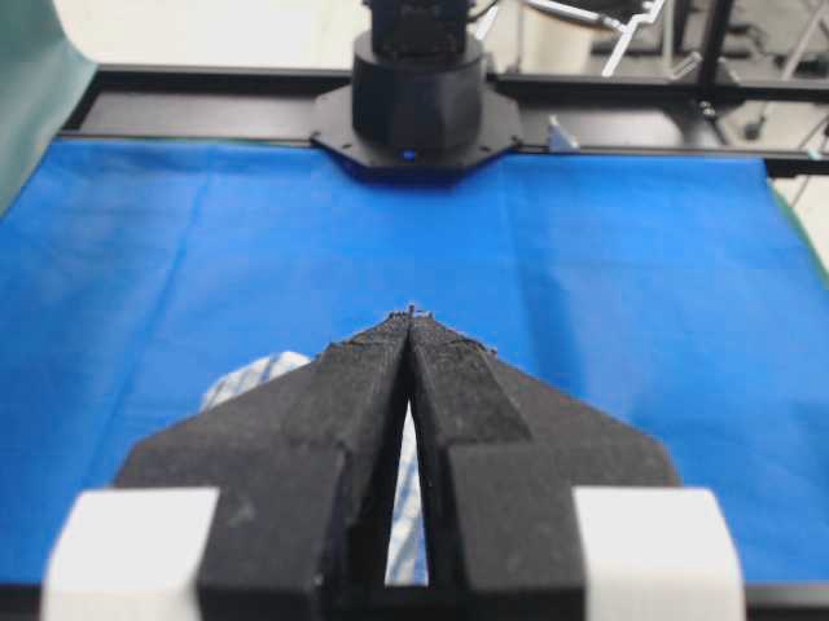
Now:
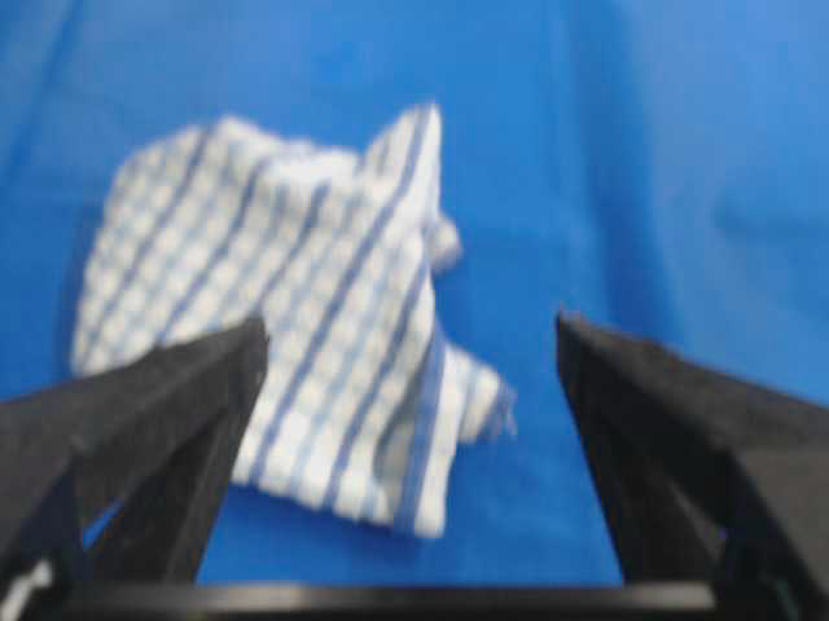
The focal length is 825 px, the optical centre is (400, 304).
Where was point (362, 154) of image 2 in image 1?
hidden
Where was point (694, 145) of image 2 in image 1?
[616, 373]
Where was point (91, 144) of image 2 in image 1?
[176, 376]
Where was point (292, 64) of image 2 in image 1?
[322, 323]
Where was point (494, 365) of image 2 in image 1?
hidden
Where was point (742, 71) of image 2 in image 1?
[650, 324]
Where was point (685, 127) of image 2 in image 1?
[609, 361]
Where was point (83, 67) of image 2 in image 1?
[170, 326]
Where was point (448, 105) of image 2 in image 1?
hidden
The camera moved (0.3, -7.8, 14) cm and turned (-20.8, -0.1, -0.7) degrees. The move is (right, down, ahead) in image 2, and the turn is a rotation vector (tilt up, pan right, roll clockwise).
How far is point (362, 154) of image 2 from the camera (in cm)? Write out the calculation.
Same point in image 1: hidden, so can't triangulate
Depth ≈ 41.8 cm
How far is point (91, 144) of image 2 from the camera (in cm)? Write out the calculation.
Same point in image 1: (176, 376)
Lens distortion: small
Without the rotation = (176, 376) rotated by (20.8, 0.1, 0.7) degrees = (171, 67)
Parallax in x = 171 − 91 = 80 px
Pixels from centre = 171 − 400 = -229 px
Depth = (focal length × move right − pixels from centre × move ahead) / parallax = (825 × 0.3 − (-229) × 14) / 80 = (247.5 − (-3206)) / 80 = 3453.5 / 80 = 43.2 cm
